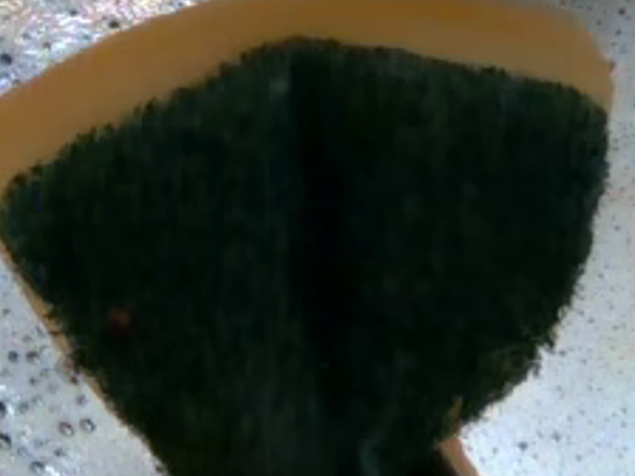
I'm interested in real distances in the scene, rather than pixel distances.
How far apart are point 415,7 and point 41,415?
0.09m

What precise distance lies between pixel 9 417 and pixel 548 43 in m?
0.11

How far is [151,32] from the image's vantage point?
0.12 metres

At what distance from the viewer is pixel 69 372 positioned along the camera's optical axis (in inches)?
6.02

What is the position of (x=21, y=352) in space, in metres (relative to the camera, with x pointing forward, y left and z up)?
(0.151, 0.048, -0.018)

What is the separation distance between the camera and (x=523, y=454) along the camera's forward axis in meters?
0.16

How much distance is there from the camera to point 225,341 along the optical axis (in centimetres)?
7.3

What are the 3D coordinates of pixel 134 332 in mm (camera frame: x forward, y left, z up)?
(73, 14, -7)

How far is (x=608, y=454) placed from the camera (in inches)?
6.23

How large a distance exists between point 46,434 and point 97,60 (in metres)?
0.07

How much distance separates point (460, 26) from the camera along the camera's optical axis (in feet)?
0.41

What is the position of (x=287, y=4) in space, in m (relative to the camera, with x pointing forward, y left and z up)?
(0.123, 0.004, 0.032)

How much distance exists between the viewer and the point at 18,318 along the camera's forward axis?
148 millimetres

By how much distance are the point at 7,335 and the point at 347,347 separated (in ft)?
0.30

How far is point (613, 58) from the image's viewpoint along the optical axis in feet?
0.41

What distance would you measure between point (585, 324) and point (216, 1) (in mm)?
76

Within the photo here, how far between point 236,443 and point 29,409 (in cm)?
9.4

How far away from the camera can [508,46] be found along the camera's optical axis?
0.12 m
